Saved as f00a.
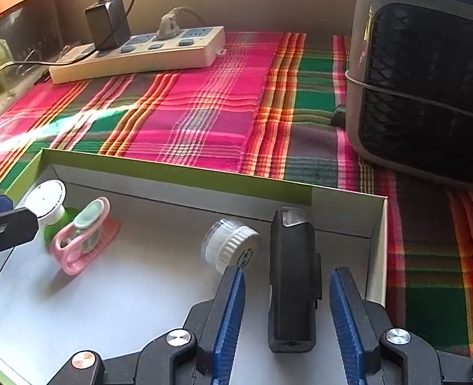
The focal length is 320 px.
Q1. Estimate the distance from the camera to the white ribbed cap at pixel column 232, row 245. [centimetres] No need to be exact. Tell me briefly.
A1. 15 cm or so.

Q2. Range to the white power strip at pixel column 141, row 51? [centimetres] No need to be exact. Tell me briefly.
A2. The depth is 35 cm.

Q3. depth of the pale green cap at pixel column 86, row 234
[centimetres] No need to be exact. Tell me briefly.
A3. Roughly 17 cm.

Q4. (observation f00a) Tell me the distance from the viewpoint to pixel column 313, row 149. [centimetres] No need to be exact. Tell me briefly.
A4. The camera is 23 cm from pixel column 313, row 149.

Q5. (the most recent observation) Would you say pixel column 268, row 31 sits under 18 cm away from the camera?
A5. No

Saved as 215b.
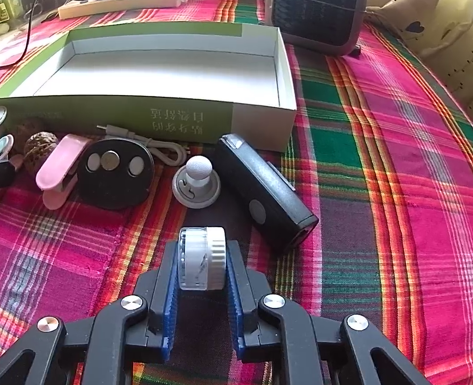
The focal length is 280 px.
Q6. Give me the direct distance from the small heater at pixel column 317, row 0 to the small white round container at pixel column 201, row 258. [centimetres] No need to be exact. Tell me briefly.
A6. Looks like 29 cm.

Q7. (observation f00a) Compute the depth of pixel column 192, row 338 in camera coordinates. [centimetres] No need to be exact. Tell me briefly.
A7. Pixel column 192, row 338 sits about 8 cm away.

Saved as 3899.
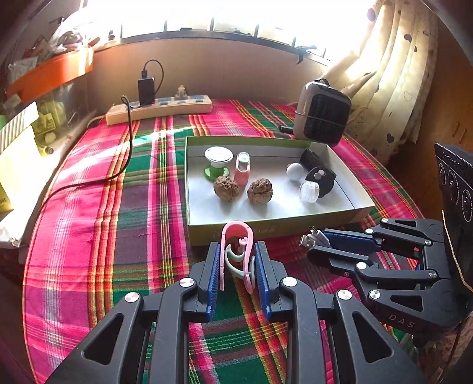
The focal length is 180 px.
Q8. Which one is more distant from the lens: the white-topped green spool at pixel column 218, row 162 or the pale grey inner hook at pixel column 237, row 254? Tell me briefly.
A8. The white-topped green spool, it's more distant.

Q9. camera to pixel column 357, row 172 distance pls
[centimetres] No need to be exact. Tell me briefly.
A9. 32 cm from the camera.

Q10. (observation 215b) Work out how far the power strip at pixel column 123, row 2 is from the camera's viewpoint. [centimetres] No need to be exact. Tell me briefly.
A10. 38 cm, roughly.

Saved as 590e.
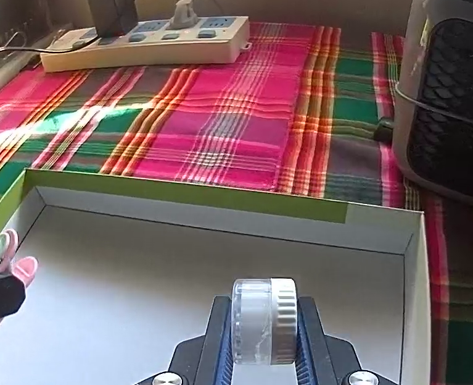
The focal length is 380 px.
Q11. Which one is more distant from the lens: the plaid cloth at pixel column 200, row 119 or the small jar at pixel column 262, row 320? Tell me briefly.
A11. That would be the plaid cloth.

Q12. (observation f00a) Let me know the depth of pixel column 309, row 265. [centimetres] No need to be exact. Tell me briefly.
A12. Estimated at 14 cm.

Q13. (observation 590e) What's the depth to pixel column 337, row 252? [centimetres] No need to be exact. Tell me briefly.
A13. 19 cm, roughly.

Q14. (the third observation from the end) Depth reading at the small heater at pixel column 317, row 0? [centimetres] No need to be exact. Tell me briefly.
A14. Somewhere near 24 cm.

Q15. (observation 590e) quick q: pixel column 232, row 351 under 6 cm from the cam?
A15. No

